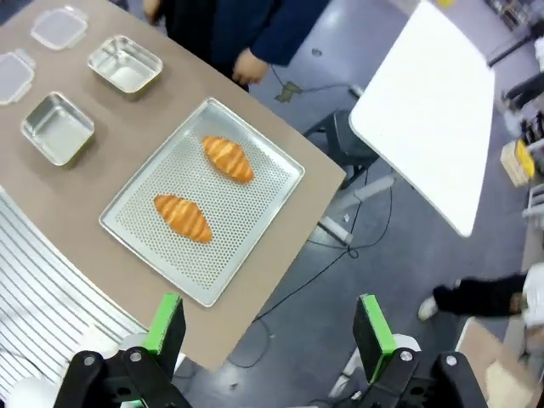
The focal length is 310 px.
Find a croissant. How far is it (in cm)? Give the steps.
Pixel: (182, 214)
Opposite edges: (167, 195), (203, 242)
Apparent size = sqrt((203 - 167)^2 + (242 - 195)^2) = 59 px
Real size: about 12.3 cm
Distance = focal length * real size / apparent size = 310 * 12.3 / 59 = 64.6 cm
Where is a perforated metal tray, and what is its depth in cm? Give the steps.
Pixel: (239, 212)
Opposite edges: (151, 157), (257, 240)
Apparent size = sqrt((257 - 151)^2 + (240 - 157)^2) = 135 px
Real size: about 30.7 cm
Distance = focal length * real size / apparent size = 310 * 30.7 / 135 = 70.5 cm
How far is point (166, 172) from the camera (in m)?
0.664
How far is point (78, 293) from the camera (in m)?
0.659
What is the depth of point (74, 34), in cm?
65.5
